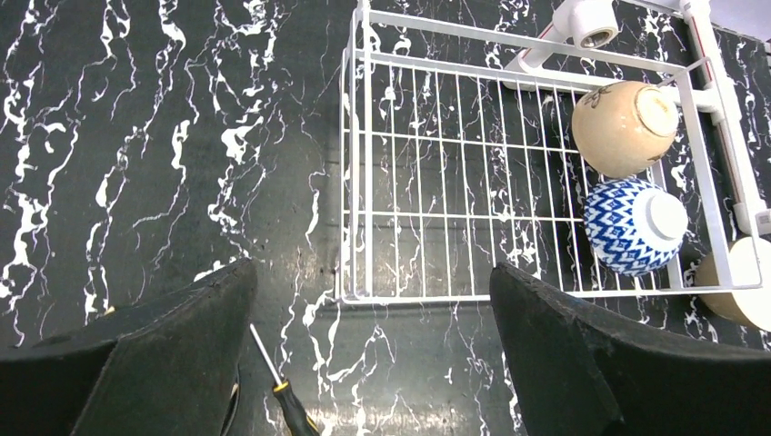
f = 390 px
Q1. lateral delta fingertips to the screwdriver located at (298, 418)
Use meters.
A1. 0.070 meters left

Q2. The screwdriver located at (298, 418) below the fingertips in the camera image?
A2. yes

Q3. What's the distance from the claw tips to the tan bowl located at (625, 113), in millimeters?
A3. ~406 millimeters

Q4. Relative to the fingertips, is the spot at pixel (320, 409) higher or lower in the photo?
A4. lower

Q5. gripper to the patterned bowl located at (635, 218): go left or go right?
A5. right

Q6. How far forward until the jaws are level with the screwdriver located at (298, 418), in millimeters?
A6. ~8 millimeters

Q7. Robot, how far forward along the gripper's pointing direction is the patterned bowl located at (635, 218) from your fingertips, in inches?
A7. ~7.2 inches

